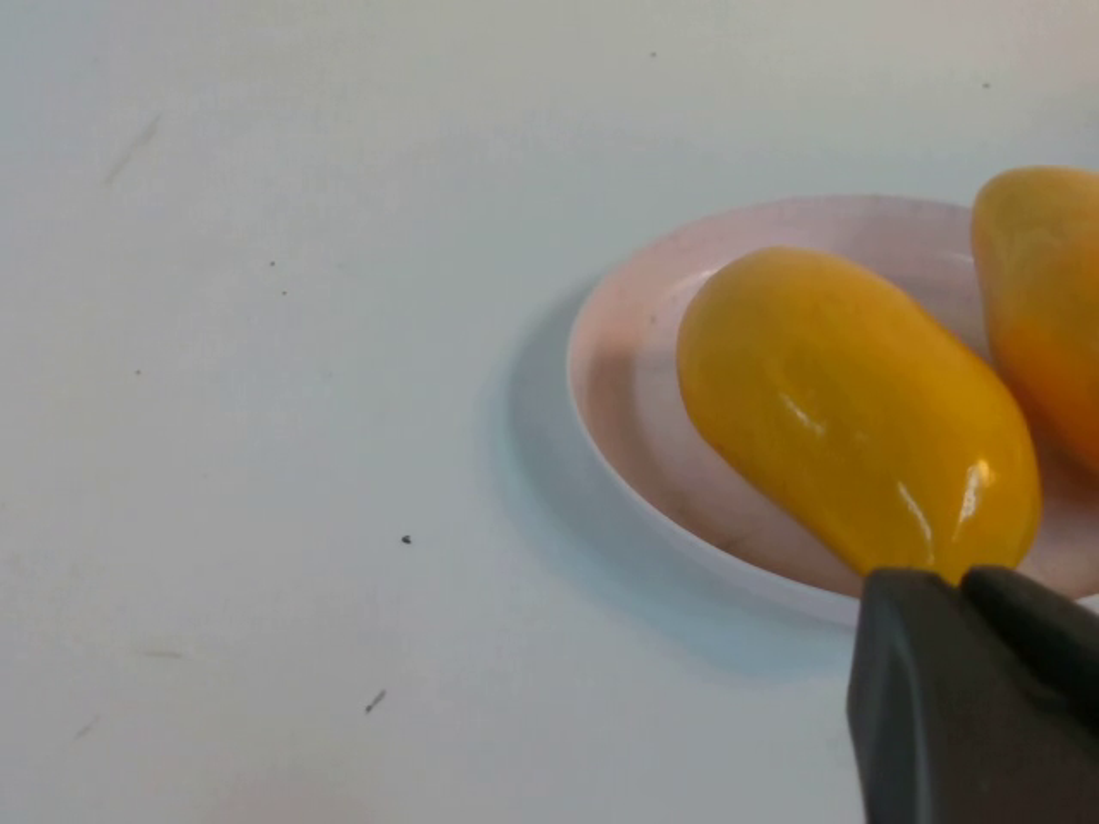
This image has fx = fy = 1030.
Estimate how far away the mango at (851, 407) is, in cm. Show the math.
True size ~ 10.9 cm
Edge pixels: (704, 284), (1024, 552)
Size in pixels = sqrt((1024 - 704)**2 + (552 - 284)**2) = 417 px
Distance = focal length * true size / size in pixels = 1030 * 10.9 / 417 = 26.9 cm
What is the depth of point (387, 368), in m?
0.348
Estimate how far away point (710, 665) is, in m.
0.254
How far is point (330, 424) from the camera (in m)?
0.328
